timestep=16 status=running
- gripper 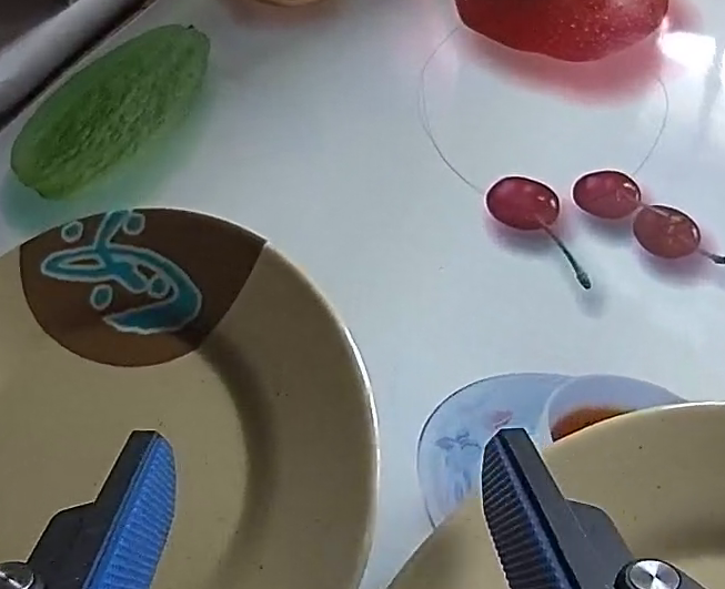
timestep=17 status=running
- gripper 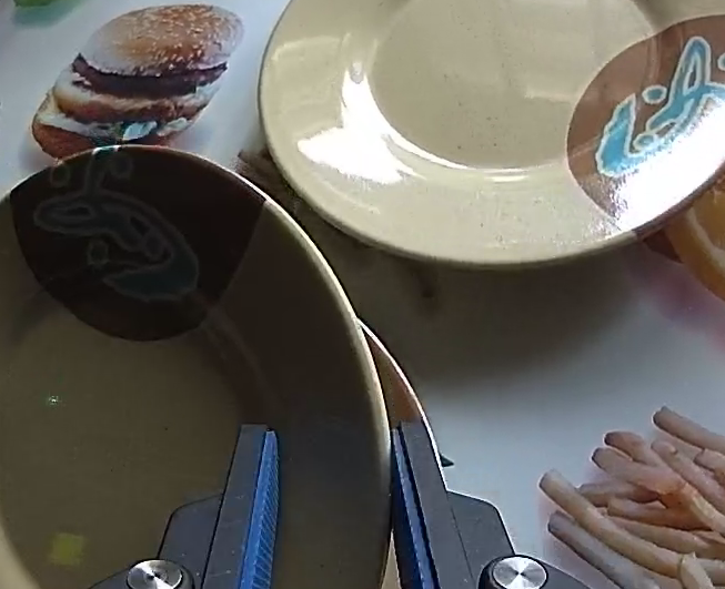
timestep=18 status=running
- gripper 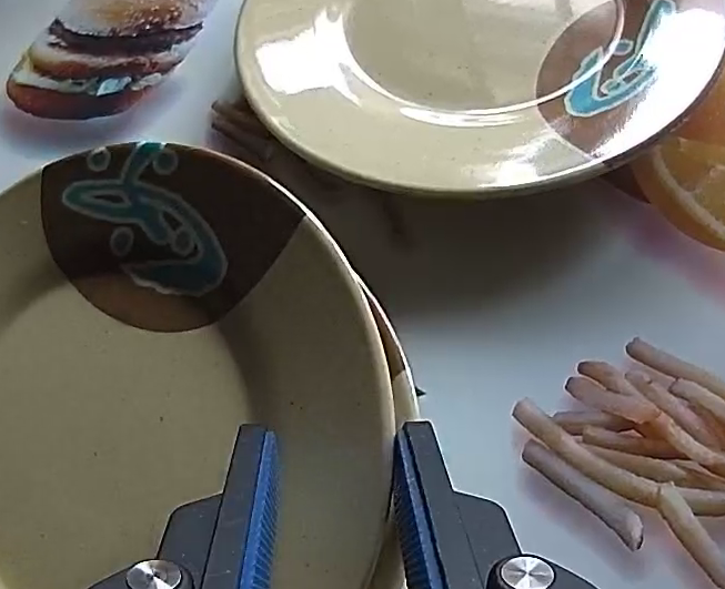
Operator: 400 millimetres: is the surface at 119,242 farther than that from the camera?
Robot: Nope
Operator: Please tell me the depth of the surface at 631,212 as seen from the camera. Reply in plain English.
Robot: It's 160 millimetres away.
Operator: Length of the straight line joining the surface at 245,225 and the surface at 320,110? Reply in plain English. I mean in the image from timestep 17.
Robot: That's roughly 66 millimetres.
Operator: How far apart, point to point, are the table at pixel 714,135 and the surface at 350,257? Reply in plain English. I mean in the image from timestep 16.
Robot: Looks like 121 millimetres.
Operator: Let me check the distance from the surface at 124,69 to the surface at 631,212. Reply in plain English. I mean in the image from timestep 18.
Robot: Best guess: 184 millimetres.
